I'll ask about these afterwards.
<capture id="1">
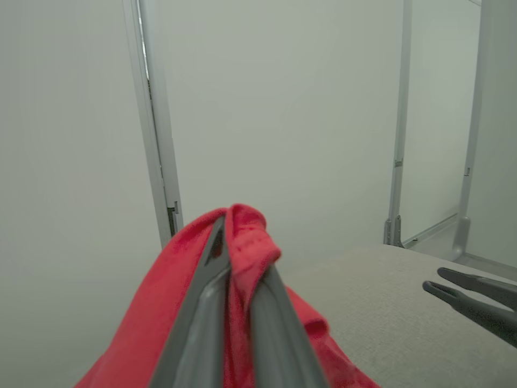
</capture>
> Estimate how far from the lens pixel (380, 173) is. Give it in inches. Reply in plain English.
The depth of pixel (380, 173) is 47.2 in.
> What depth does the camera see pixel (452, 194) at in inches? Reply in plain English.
Pixel (452, 194) appears at a camera distance of 63.4 in.
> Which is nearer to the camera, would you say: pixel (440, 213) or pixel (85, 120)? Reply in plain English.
Depth-wise, of pixel (440, 213) and pixel (85, 120), the nearer is pixel (85, 120).
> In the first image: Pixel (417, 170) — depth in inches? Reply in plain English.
The depth at pixel (417, 170) is 52.1 in.
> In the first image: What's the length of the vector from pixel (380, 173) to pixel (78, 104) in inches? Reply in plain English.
From pixel (380, 173) to pixel (78, 104) it is 44.8 in.
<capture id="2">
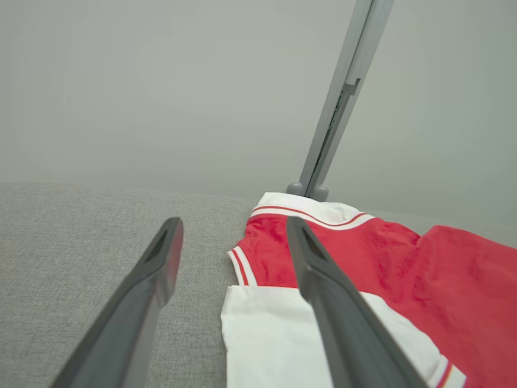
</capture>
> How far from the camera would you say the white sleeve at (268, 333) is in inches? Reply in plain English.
The z-distance from the camera to the white sleeve at (268, 333) is 6.7 in.
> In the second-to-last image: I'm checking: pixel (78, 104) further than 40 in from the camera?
no
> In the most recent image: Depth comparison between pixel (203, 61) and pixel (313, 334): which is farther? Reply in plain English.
For pixel (203, 61) versus pixel (313, 334), the deeper object is pixel (203, 61).
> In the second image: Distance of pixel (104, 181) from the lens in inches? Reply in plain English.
Along the camera's viewing axis, pixel (104, 181) is 25.2 in out.
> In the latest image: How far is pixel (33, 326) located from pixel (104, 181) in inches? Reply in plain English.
The real-world distance between pixel (33, 326) and pixel (104, 181) is approximately 21.9 in.
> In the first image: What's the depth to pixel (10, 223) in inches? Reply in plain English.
Pixel (10, 223) is at a depth of 19.2 in.
